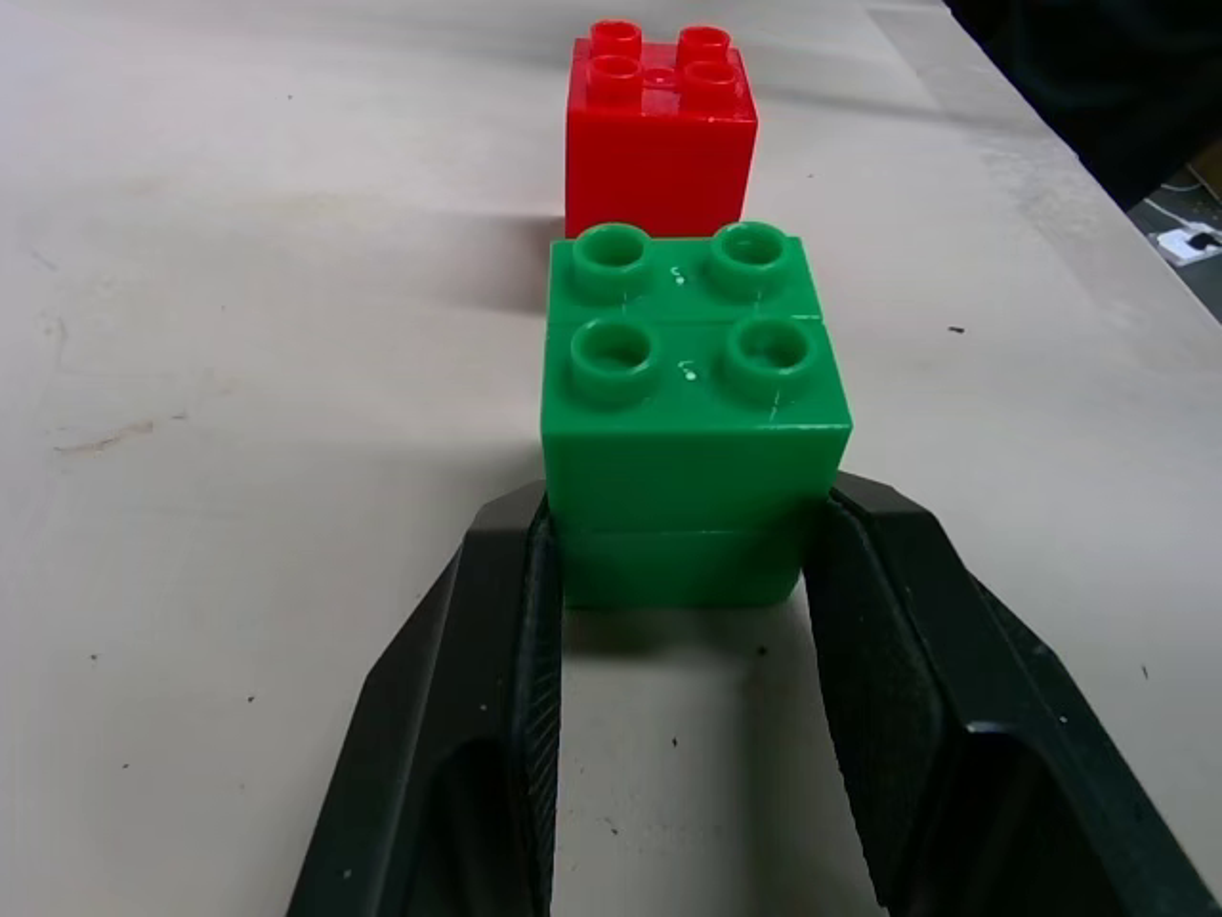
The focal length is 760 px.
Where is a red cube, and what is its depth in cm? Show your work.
Pixel: (659, 138)
Edge pixels: (568, 128), (755, 128)
Size in the image = 755 - 568 = 187 px
True size: about 2.9 cm
Distance = focal length * true size / size in the image = 760 * 2.9 / 187 = 11.8 cm
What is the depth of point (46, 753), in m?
0.08
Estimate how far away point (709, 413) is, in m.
0.08
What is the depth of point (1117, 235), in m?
0.18
